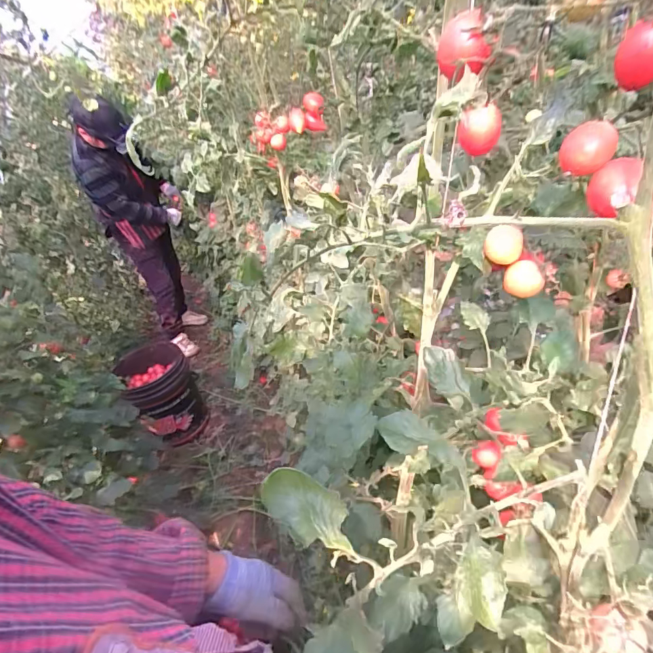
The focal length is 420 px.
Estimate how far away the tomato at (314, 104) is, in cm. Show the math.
Edges: (313, 91), (313, 113)
True span ~ 3.3 cm
Span in the image = 113 - 91 = 22 px
Depth = focal length * true span / span in the image = 420 * 3.3 / 22 = 63.0 cm
